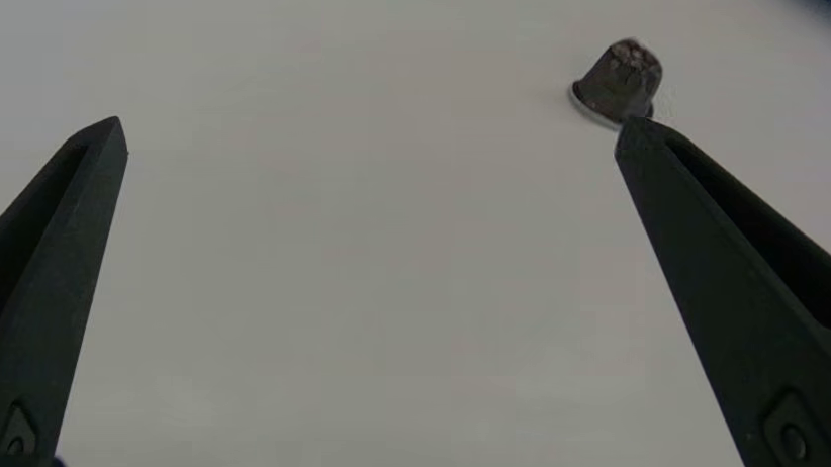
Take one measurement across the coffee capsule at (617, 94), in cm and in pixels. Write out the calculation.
Physical size: about 3.4 cm
Edge pixels: (593, 118), (655, 57)
Apparent size = sqrt((655 - 593)^2 + (118 - 57)^2) = 87 px
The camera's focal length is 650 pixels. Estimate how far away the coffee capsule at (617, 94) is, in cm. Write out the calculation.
Distance from the camera = focal length * physical size / apparent size = 650 * 3.4 / 87 = 25.4 cm
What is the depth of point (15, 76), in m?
0.27
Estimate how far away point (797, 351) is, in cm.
7.4
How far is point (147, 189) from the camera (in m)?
0.23
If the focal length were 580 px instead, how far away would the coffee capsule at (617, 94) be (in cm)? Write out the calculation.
Distance from the camera = focal length * physical size / apparent size = 580 * 3.4 / 87 = 22.7 cm
